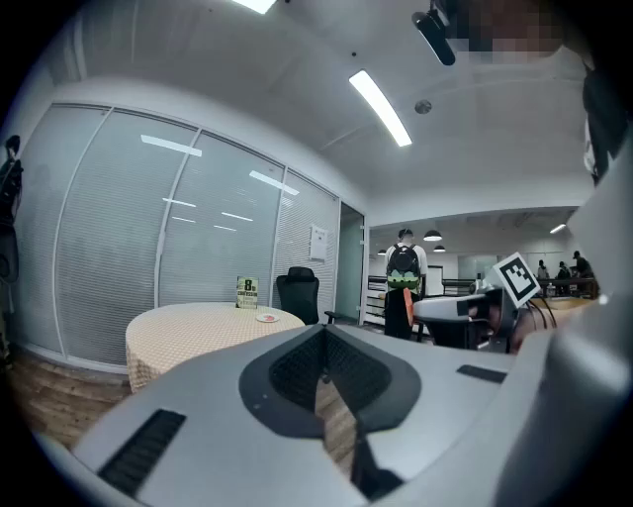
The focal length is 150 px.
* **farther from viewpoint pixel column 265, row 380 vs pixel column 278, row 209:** pixel column 278, row 209
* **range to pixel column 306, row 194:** 1.98 m
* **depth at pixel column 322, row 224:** 2.18 m
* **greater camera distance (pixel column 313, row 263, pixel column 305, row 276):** pixel column 313, row 263
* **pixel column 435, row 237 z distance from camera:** 3.21 m
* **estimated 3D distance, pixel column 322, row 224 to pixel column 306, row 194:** 0.49 m
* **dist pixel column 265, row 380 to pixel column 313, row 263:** 1.96 m
